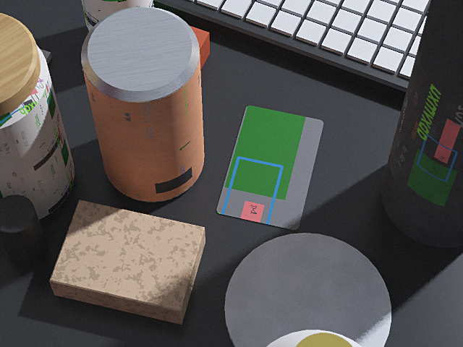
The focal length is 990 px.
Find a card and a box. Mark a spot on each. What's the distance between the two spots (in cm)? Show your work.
Card: pixel (270, 168), depth: about 65.0 cm
Box: pixel (129, 262), depth: about 59.3 cm
Offset across the image: about 10.4 cm
Depth offset = 65.0 - 59.3 = 5.7 cm
Distance = sqrt(offset across the image^2 + depth offset^2) = sqrt(10.4^2 + 5.7^2) = 11.9 cm
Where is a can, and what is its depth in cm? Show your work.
Position in the image: (146, 101)
Opposite edges: (92, 116), (201, 92)
Span in pixels = sqrt((201 - 92)^2 + (116 - 92)^2) = 112 px
True span: about 6.5 cm
Distance from the camera = focal length * true span / span in pixels = 990 * 6.5 / 112 = 57.5 cm
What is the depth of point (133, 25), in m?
0.556
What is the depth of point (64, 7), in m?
0.719
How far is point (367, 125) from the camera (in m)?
0.668
